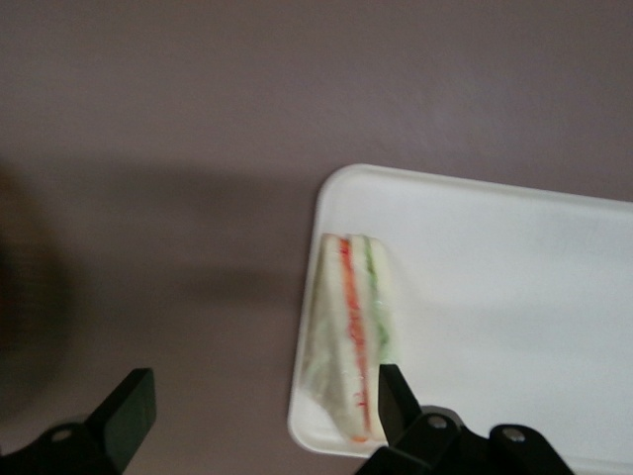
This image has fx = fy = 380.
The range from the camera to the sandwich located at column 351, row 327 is 28.4 cm.
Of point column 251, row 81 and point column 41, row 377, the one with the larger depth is point column 41, row 377.
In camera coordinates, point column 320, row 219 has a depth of 31.6 cm.
